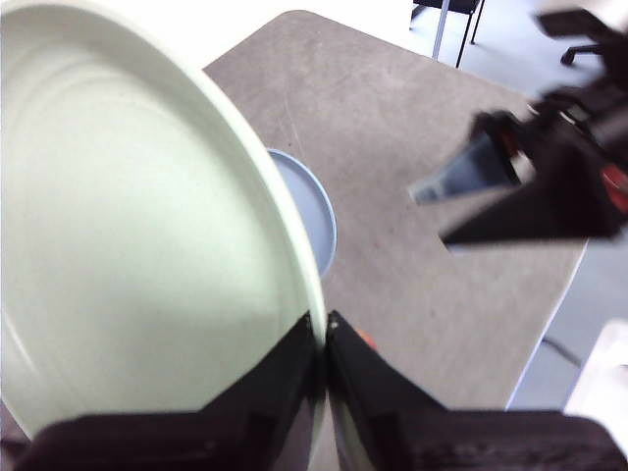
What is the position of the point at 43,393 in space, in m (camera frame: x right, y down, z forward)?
(-0.121, 0.069, 0.195)

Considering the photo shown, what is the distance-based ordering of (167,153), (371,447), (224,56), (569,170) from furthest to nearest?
(224,56) → (569,170) → (167,153) → (371,447)

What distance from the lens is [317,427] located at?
0.119 meters

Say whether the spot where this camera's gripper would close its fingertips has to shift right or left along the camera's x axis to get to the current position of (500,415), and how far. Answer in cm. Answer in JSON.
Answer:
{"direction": "right", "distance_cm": 2.2}

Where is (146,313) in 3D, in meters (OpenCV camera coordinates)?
(-0.067, 0.030, 0.172)

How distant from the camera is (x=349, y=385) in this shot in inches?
3.47

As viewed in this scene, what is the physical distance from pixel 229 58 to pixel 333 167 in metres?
0.393

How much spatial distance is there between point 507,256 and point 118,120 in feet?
2.008

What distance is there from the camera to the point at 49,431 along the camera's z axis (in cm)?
5.5

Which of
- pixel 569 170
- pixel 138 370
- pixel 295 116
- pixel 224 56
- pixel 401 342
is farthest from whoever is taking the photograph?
pixel 224 56

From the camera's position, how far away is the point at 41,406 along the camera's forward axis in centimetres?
19.2

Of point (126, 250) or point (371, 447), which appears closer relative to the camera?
point (371, 447)

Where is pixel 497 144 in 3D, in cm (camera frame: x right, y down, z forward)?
(11.4, -5.9, 29.1)

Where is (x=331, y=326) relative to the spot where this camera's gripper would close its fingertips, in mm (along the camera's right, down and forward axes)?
(2, -6, -5)

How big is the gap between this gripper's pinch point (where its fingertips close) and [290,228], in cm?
3.4

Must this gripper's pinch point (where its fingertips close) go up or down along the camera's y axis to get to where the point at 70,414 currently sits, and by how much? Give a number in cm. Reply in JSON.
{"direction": "down", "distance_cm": 4.7}

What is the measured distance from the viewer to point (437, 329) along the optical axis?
59.6cm

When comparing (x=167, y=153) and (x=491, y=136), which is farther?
(x=491, y=136)

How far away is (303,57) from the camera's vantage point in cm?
95.3

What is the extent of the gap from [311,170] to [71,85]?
2.022ft

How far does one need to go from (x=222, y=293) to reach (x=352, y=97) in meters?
0.775

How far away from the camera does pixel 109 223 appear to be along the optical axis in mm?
167

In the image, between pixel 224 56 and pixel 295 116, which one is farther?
pixel 224 56

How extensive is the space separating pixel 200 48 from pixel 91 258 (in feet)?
2.803

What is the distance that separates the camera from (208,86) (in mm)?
120

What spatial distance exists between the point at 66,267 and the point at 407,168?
2.112ft

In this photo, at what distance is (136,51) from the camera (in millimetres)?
134
